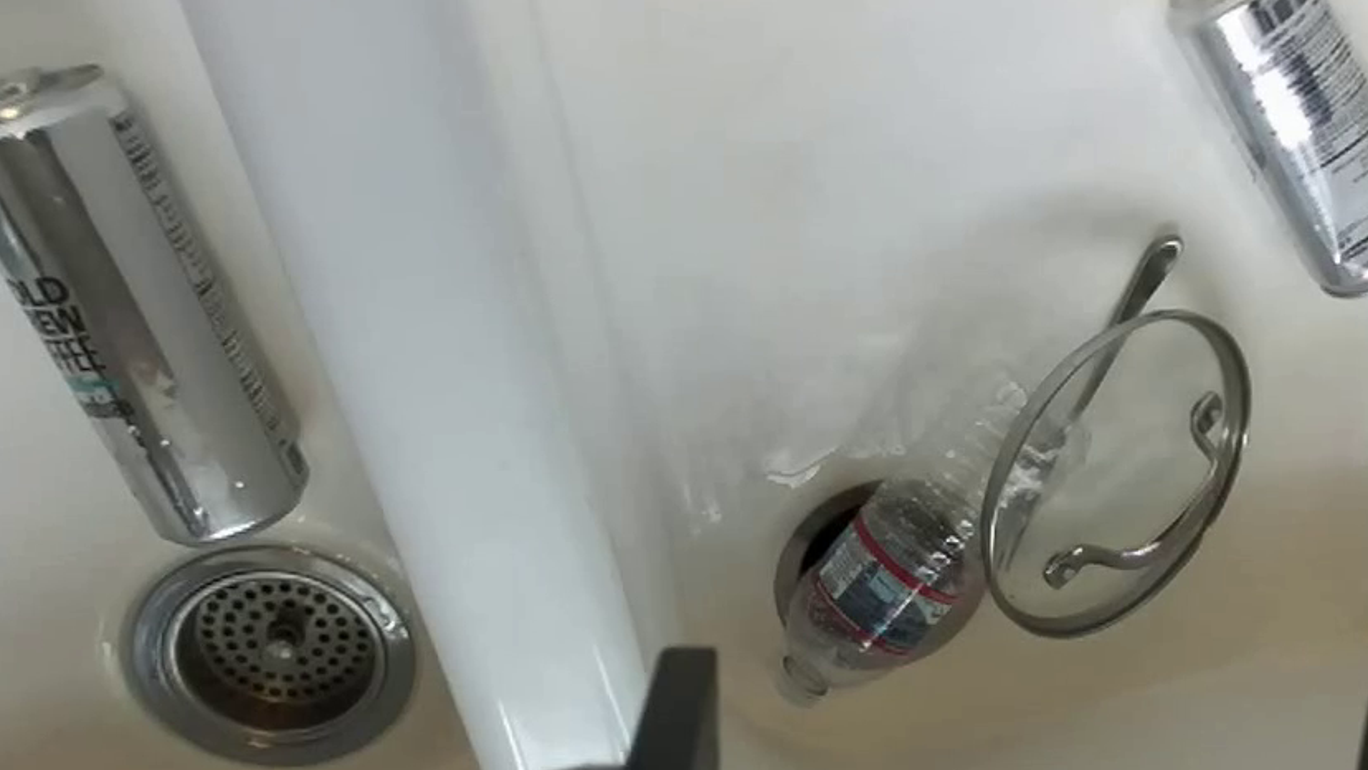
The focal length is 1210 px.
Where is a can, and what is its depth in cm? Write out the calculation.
Location: (43, 151)
Edge pixels: (45, 347), (205, 254)
Apparent size = √((205 − 45)² + (347 − 254)²) = 185 px
Real size ≈ 5.9 cm
Distance from the camera = focal length × real size / apparent size = 1210 × 5.9 / 185 = 38.6 cm
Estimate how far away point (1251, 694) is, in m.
0.55
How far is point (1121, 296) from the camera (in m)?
0.47
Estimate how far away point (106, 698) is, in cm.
52.5
